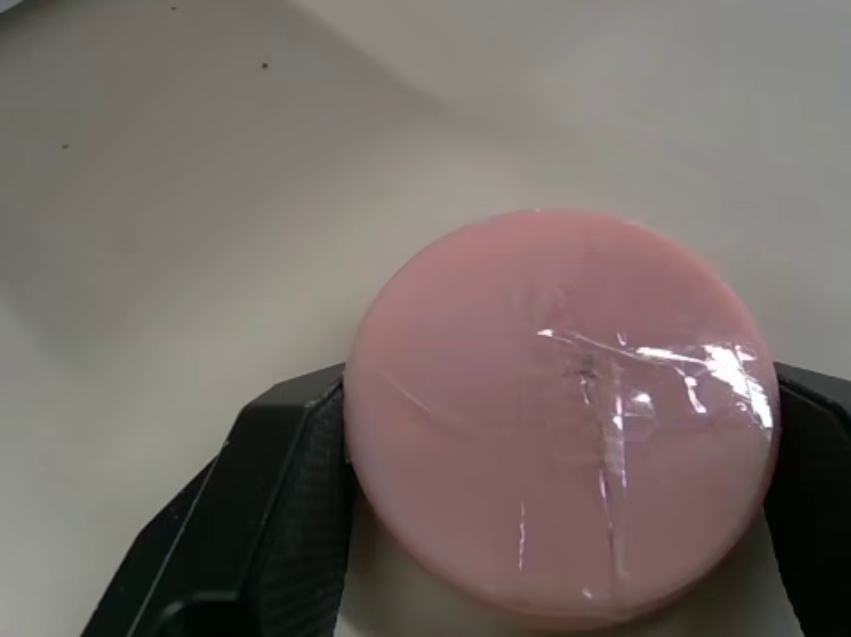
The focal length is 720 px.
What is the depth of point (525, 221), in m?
0.096
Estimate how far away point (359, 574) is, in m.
0.084
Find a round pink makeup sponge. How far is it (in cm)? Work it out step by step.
Position in the image: (564, 388)
Opposite edges: (410, 261), (714, 566)
Size in the image = sqrt((714 - 410)^2 + (566 - 261)^2) = 431 px
Real size: about 5.1 cm
Depth = focal length * real size / size in the image = 720 * 5.1 / 431 = 8.5 cm
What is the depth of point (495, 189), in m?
0.116
